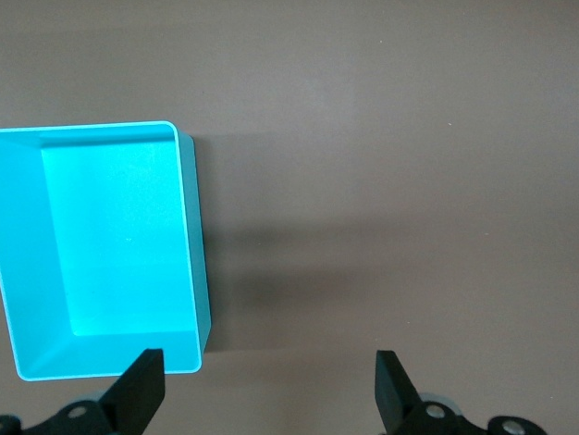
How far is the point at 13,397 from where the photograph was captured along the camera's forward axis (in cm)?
58.7

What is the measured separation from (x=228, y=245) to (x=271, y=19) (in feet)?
1.05

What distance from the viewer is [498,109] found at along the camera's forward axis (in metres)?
0.50

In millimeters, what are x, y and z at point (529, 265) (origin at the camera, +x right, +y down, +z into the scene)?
(372, 74, 545)

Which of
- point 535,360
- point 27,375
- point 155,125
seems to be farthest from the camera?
point 535,360

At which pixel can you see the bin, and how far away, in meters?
[191, 245], 0.456 meters

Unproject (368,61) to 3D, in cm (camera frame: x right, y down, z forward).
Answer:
(10.9, -21.5, 49.3)

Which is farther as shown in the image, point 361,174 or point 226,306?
point 226,306

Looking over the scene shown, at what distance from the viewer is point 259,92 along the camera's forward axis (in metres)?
0.50

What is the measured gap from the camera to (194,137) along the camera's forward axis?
0.51 metres

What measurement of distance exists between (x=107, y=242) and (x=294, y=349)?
13.08 inches

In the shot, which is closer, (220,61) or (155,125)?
(155,125)

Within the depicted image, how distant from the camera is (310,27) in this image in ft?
1.59

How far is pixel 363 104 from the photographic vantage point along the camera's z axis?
1.652 feet

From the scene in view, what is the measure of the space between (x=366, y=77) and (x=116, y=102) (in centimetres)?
35.2

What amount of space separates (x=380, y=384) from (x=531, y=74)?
538mm

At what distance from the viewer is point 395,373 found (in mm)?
127

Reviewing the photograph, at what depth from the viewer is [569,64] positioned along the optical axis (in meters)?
0.49
